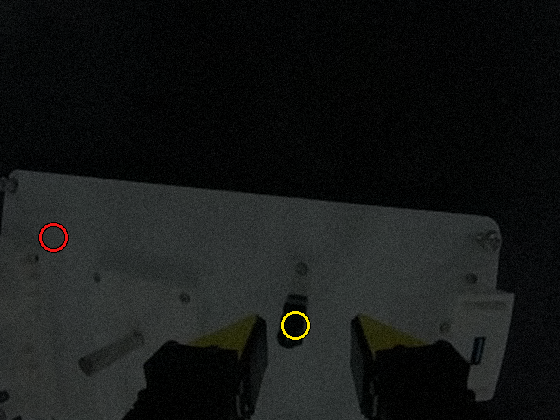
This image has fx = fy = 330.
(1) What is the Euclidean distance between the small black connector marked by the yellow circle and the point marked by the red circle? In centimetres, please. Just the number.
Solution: 15
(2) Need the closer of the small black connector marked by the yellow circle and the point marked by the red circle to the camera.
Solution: small black connector marked by the yellow circle
